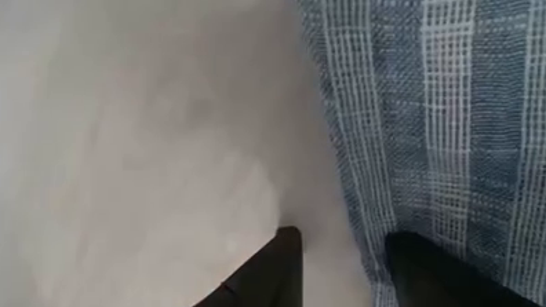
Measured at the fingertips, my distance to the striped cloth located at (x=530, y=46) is 6 centimetres.
